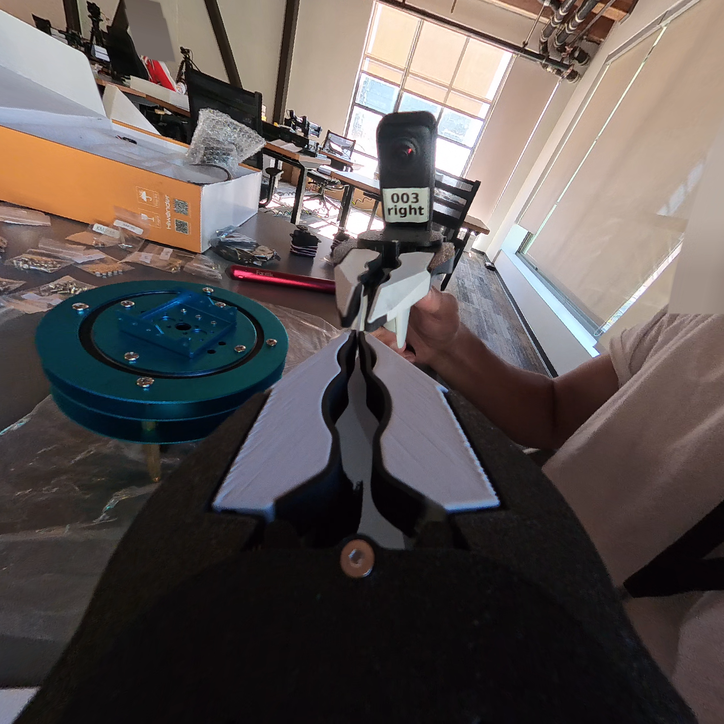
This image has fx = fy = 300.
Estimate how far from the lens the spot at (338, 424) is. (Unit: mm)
around 257 mm
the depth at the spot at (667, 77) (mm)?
around 2497 mm
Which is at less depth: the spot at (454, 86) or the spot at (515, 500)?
the spot at (515, 500)
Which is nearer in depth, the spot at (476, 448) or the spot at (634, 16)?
the spot at (476, 448)
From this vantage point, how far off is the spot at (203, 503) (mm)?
around 64 mm
